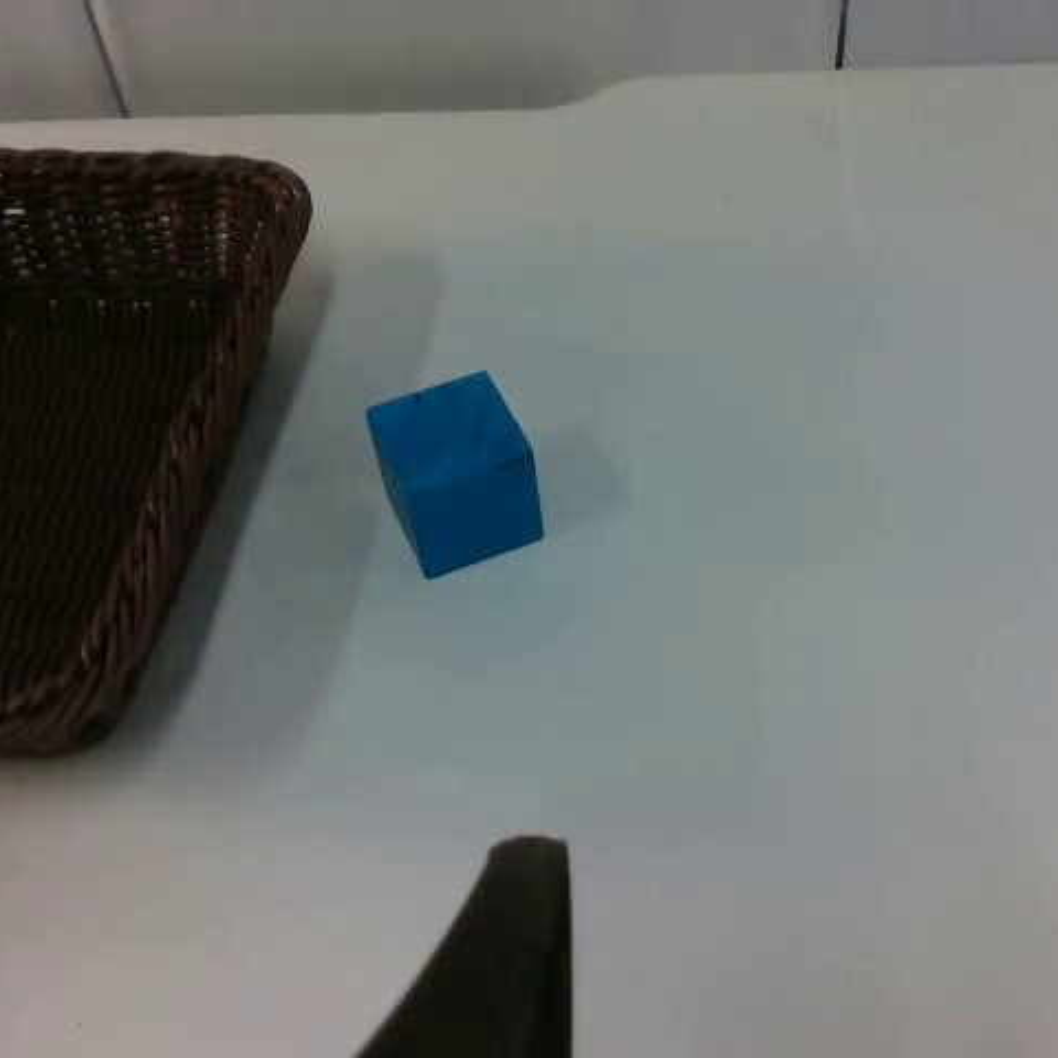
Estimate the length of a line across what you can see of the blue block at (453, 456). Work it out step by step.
True size ≈ 6.7 cm
Edges: (429, 388), (490, 556)
Size in the image = √((490 - 429)² + (556 - 388)²) = 179 px
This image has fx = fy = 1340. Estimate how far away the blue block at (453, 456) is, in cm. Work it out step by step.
Distance = focal length · true size / size in the image = 1340 · 6.7 / 179 = 50.2 cm
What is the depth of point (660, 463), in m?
0.543
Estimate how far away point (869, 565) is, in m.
0.502
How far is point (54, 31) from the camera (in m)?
0.728
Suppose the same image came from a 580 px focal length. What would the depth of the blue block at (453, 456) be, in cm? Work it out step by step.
Distance = focal length · true size / size in the image = 580 · 6.7 / 179 = 21.7 cm
